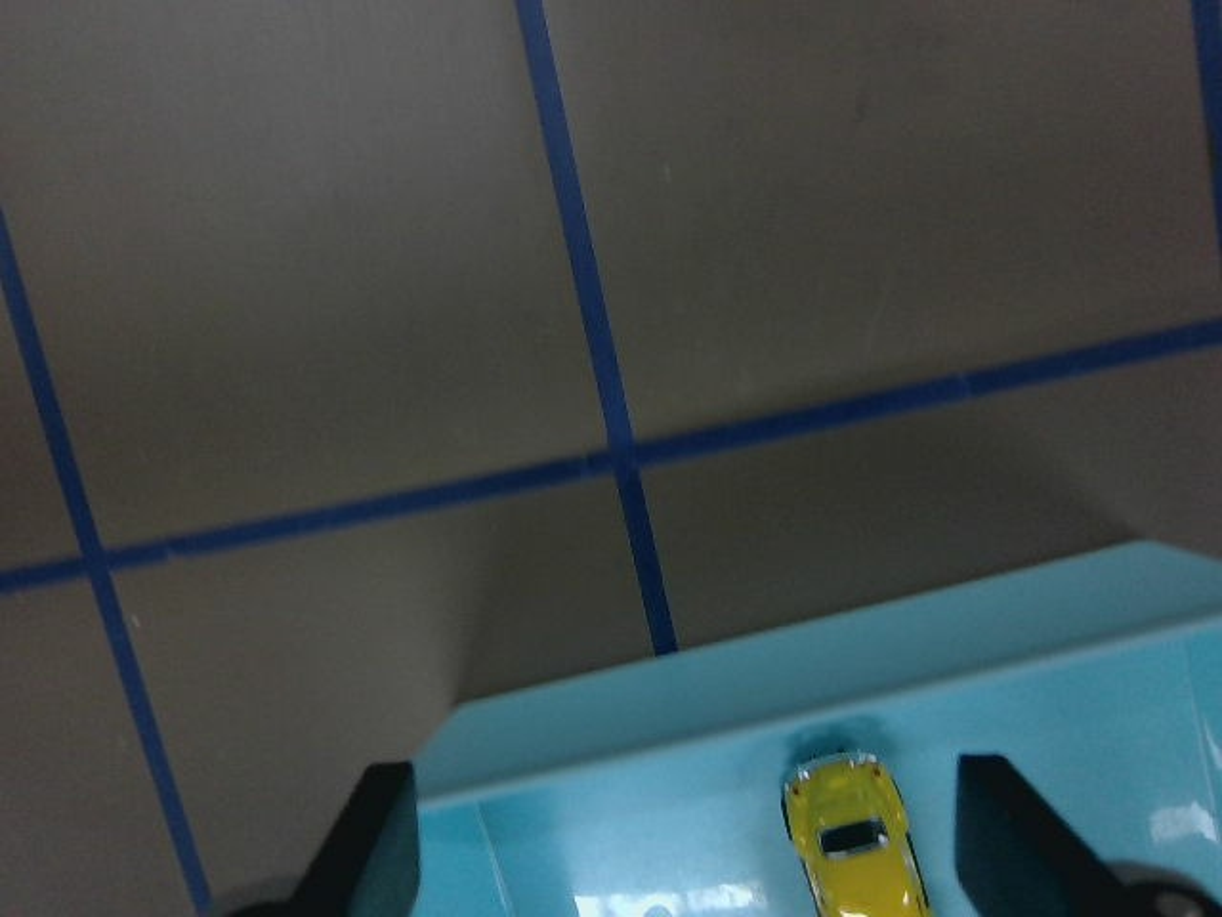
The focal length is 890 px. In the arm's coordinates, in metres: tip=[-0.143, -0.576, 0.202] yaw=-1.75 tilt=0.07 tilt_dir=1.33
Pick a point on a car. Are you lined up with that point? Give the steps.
Car: at (842, 803)
Where the gripper would land: (681, 543)
Error right in the picture ≈ 0.060 m
Error up in the picture ≈ -0.097 m
Picture right, in the arm's axes = (cos(yaw), sin(yaw)) = (cos(-1.75), sin(-1.75)) = (-0.178, -0.984)
Picture up, in the arm's axes = (-sin(yaw), cos(yaw)) = (0.984, -0.178)
Move = error right × picture right + error up × picture up = 0.060 × (-0.178, -0.984) + (-0.097) × (0.984, -0.178) = (-0.106, -0.042) m
Target = tip + move = (-0.143, -0.576) + (-0.106, -0.042) = (-0.249, -0.618) m
Distance to move = √((-0.106)² + (-0.042)²) = 0.114 m
Lined up (within 0.02 m)? 0.114 ≥ 0.02, so no
